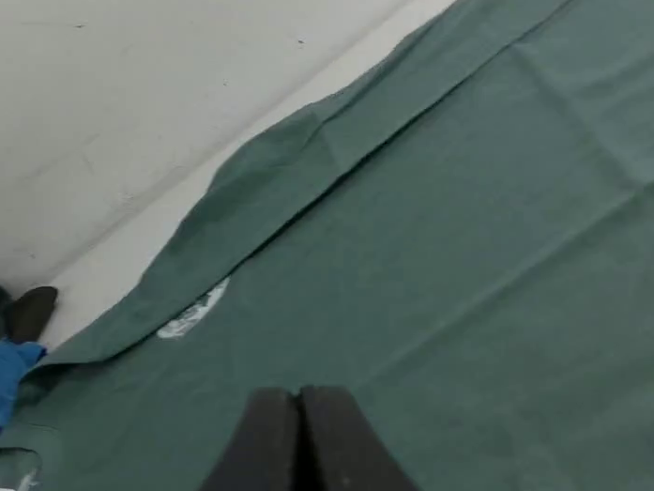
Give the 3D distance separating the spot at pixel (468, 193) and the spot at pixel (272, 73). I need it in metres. 0.385 meters
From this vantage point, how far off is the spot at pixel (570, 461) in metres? 0.327 meters or so.
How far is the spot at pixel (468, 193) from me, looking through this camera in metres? That's 0.497 meters.
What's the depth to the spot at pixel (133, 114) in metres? About 0.841 meters.
